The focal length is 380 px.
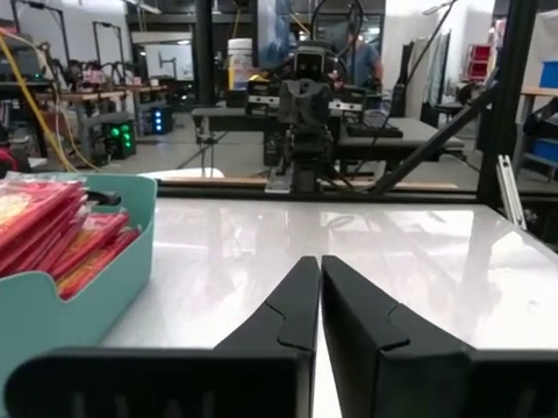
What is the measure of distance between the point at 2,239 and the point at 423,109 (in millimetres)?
6387

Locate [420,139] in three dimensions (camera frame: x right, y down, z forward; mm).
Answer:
(405, -198, 1073)

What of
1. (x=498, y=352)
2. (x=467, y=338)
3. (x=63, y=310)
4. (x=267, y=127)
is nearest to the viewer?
(x=498, y=352)

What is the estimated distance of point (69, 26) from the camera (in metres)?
4.573

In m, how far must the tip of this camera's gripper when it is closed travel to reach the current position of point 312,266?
0.013

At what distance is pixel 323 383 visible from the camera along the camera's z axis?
0.306 meters

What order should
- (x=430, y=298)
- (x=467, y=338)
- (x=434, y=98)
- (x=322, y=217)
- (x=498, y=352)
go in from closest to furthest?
(x=498, y=352), (x=467, y=338), (x=430, y=298), (x=322, y=217), (x=434, y=98)

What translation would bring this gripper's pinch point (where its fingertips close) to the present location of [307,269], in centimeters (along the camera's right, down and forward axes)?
(-0.5, -0.5, -1.5)

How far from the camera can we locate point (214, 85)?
45.94 inches

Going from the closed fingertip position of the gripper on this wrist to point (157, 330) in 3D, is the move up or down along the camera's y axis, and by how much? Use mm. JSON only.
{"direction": "down", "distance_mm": 100}

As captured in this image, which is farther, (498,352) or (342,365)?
(342,365)

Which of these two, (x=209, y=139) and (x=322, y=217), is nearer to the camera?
(x=322, y=217)

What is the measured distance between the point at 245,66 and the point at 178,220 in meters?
0.845

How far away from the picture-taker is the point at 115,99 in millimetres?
4808

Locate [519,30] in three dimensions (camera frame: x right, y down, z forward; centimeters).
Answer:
(40.5, -30.1, 62.5)

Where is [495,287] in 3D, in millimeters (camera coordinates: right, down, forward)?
(261, 94, 445)

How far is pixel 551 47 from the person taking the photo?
141.40 inches

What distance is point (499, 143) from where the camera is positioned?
27.27 inches

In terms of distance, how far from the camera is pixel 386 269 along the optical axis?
486 millimetres

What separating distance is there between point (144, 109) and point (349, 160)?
478.3 centimetres

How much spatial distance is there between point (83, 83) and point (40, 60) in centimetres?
61.3

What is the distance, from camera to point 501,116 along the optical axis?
2.221 feet

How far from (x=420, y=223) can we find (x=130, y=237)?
1.530ft

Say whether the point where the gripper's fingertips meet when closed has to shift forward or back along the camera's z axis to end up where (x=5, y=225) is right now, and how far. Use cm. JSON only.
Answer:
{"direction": "forward", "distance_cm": 18.9}

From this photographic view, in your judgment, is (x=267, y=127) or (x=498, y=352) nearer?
(x=498, y=352)

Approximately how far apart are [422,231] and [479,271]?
0.434 feet

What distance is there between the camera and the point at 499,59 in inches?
25.94
